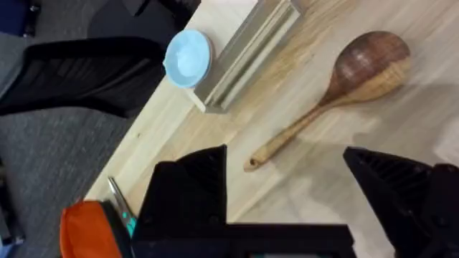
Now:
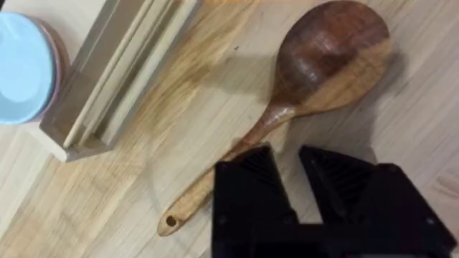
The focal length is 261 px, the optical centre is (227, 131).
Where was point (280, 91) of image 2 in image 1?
[334, 86]
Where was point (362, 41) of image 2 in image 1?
[392, 57]
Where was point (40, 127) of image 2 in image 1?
[194, 92]
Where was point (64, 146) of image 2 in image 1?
[204, 104]
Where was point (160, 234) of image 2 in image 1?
[245, 170]
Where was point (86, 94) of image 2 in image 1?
[219, 77]
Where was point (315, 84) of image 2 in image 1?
[358, 83]
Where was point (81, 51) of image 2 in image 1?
[222, 51]
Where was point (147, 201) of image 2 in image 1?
[240, 147]
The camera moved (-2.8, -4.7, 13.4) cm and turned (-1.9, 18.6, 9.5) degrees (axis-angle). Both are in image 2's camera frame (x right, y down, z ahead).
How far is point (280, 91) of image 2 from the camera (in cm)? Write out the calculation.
Match in image 1: (334, 86)
Lens distortion: small
With the camera's turn undone = (334, 86) rotated by (1.9, -18.6, -9.5) degrees = (236, 71)
Parallax in x = 236 - 280 = -44 px
Pixels from centre = 236 - 227 = 9 px
Depth = (focal length * move right - pixels from centre * move ahead) / parallax = (261 * (-2.8) - 9 * 13.4) / (-44) = (-730.8 - 120.6) / (-44) = -851.4 / (-44) = 19.3 cm
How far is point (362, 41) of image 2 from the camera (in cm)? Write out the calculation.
Match in image 1: (392, 57)
Lens distortion: small
With the camera's turn undone = (392, 57) rotated by (1.9, -18.6, -9.5) degrees = (279, 41)
Parallax in x = 279 - 362 = -83 px
Pixels from centre = 279 - 227 = 52 px
Depth = (focal length * move right - pixels from centre * move ahead) / parallax = (261 * (-2.8) - 52 * 13.4) / (-83) = (-730.8 - 696.8) / (-83) = -1427.6 / (-83) = 17.2 cm
